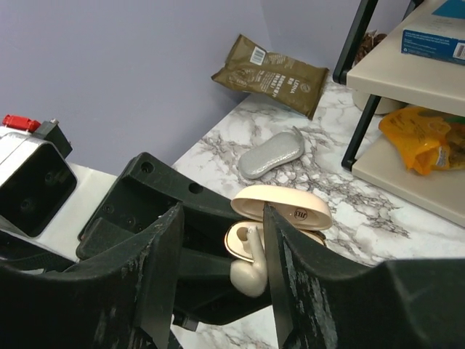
Measured from the fingertips, the cream charging case at (306, 211) is 4.3 centimetres away.
Compared with the jaws, the earbud at (249, 276) is off to the right.
